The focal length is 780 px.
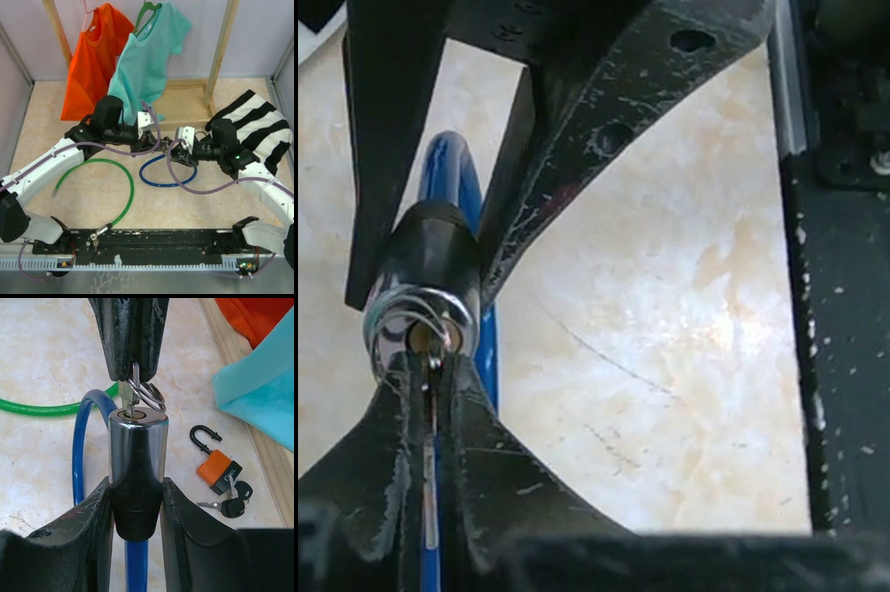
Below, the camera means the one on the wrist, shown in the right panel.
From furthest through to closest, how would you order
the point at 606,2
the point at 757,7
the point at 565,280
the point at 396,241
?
the point at 565,280, the point at 396,241, the point at 606,2, the point at 757,7

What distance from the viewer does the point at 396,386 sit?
0.120 metres

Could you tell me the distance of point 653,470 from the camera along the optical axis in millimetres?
390

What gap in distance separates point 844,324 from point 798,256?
0.042 metres

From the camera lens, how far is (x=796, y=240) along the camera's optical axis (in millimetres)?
448

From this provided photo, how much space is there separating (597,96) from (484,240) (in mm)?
58

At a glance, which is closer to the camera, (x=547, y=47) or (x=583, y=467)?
(x=547, y=47)

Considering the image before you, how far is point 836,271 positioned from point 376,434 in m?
0.378

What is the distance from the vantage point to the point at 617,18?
0.144 metres

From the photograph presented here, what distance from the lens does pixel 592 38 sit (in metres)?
0.157

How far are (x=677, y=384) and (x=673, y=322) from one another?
0.032 meters

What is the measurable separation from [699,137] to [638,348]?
0.130m

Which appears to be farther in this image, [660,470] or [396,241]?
[660,470]

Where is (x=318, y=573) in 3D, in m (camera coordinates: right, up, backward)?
(-0.013, -0.013, -0.035)

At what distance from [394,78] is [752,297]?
0.306m

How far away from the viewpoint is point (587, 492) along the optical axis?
380mm

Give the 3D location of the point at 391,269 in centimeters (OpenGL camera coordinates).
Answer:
(-4.5, 0.6, -16.7)

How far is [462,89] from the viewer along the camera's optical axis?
43.1 cm

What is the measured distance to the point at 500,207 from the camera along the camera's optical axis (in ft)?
0.641

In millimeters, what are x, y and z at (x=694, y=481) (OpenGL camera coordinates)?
(46, -89, -394)

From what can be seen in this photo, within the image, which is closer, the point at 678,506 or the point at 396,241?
the point at 396,241

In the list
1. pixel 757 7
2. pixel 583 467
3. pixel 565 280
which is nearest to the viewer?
pixel 757 7

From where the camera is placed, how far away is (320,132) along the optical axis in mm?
405
